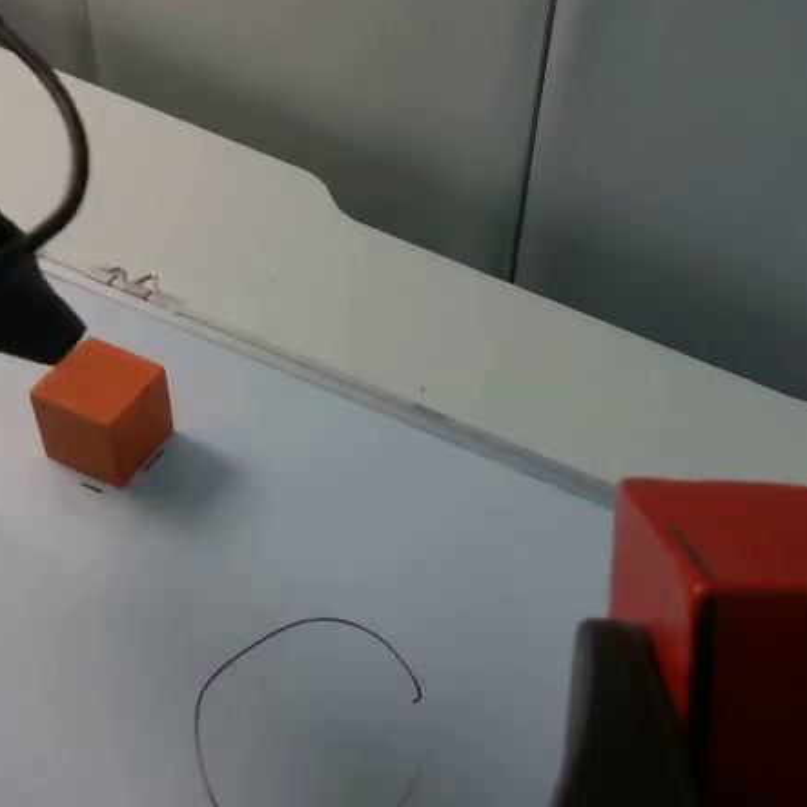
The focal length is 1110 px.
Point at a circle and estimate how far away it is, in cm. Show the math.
Location: (310, 707)
Edges: (195, 712), (419, 712)
Span in pixels = 419 - 195 = 224 px
Physical span ≈ 10.4 cm
Distance from the camera = focal length · physical span / span in pixels = 1110 · 10.4 / 224 = 51.5 cm
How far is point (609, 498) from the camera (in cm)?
63.0
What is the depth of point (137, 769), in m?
0.498
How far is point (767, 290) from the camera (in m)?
0.737
